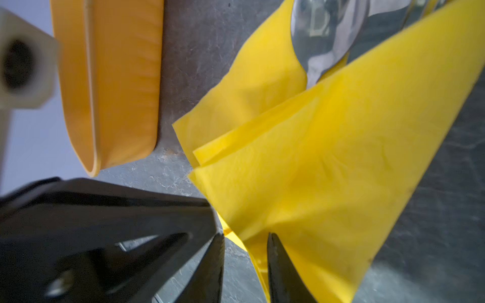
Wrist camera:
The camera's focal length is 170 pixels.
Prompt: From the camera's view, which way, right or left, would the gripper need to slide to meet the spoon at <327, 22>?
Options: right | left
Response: right

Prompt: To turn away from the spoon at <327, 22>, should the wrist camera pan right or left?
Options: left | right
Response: left

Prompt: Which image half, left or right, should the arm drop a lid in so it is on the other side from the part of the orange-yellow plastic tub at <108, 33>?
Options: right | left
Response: right

